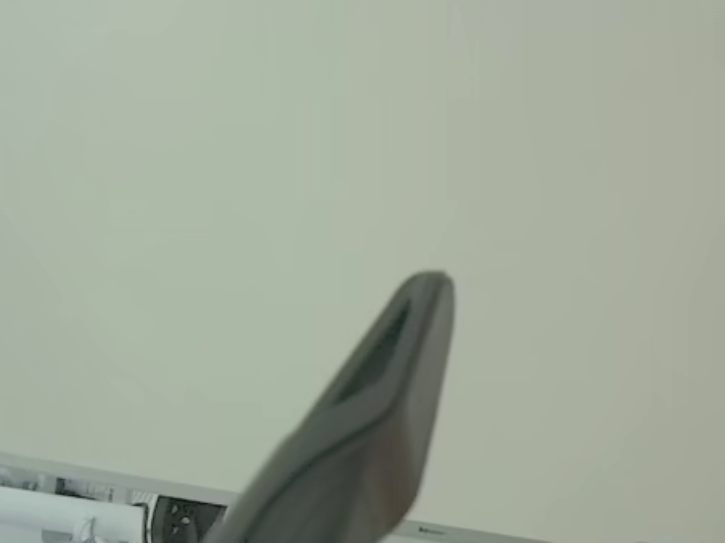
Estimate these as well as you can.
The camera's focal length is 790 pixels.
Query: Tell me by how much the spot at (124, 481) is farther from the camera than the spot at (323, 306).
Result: 19.3 cm.
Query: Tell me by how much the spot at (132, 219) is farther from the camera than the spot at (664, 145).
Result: 16.9 cm.
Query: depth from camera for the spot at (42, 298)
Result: 94.9 cm.
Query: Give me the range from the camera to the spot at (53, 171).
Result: 86.3 cm.
